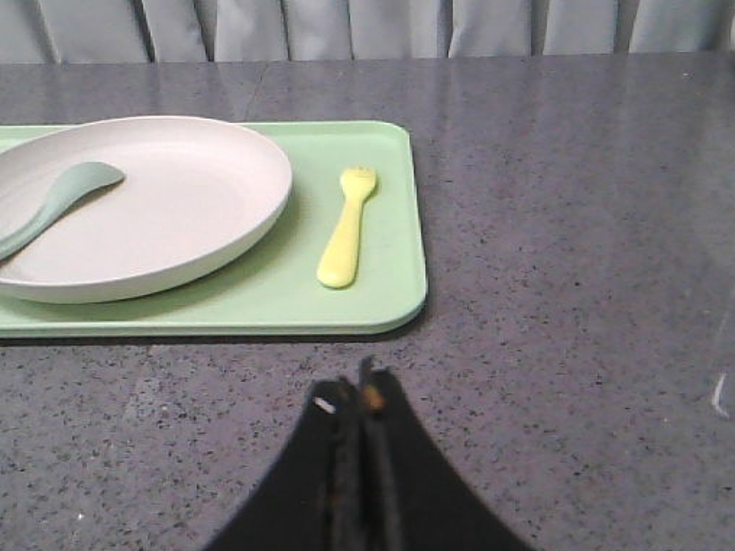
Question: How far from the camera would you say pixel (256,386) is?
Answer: 0.352 m.

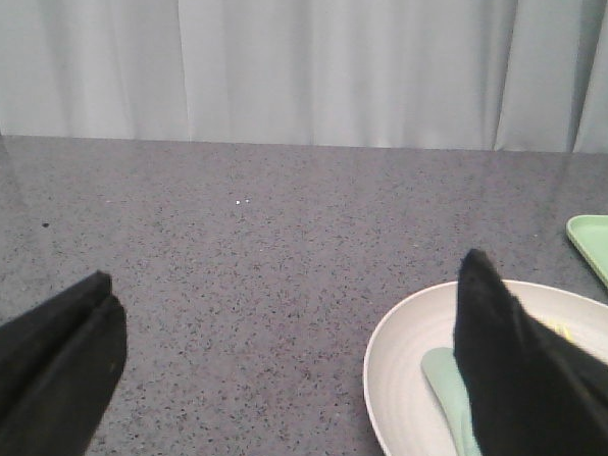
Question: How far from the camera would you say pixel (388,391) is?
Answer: 0.340 m.

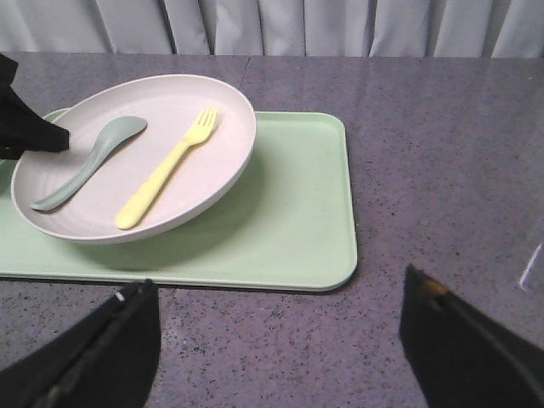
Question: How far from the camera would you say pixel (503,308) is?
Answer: 0.322 m.

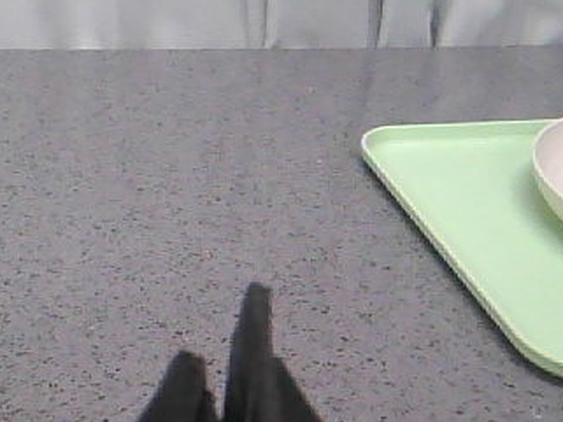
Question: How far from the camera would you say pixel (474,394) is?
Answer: 0.384 m.

